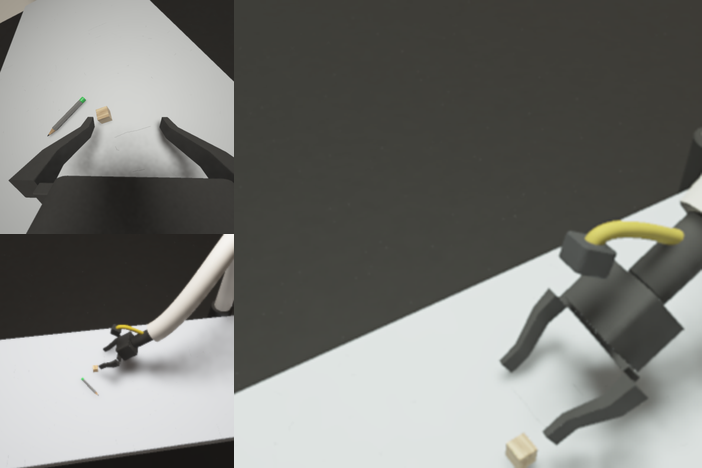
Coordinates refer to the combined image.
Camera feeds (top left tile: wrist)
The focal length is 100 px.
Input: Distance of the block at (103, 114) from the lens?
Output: About 146 mm.
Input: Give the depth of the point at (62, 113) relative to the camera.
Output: About 190 mm.
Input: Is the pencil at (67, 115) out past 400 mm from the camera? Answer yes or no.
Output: No.
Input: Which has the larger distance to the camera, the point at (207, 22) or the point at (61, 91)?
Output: The point at (207, 22).
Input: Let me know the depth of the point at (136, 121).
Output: About 150 mm.
